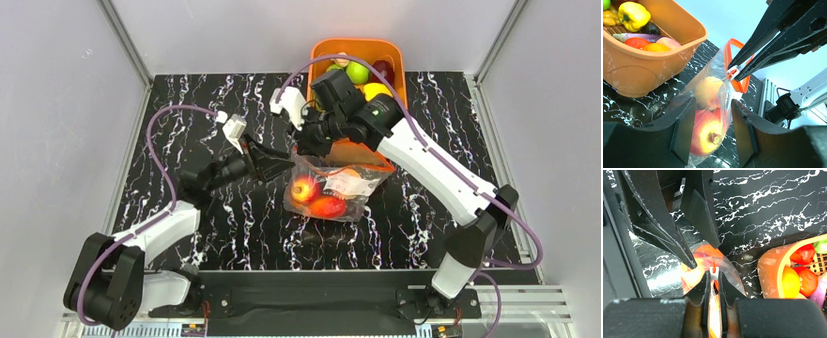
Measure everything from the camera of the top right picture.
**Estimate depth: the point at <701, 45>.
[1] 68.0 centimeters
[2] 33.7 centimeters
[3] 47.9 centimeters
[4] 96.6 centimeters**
[1]

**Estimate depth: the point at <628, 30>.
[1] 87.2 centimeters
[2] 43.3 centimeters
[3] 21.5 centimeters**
[2]

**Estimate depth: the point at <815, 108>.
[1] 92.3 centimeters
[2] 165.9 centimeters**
[1]

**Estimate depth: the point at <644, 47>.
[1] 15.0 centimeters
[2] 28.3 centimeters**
[2]

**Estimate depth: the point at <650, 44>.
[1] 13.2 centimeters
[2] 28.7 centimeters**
[2]

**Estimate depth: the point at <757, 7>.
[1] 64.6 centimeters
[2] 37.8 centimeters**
[1]

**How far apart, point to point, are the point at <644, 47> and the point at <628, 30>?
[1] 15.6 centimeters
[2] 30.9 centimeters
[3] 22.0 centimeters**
[3]

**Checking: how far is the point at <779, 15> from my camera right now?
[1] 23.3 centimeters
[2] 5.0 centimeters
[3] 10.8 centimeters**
[3]

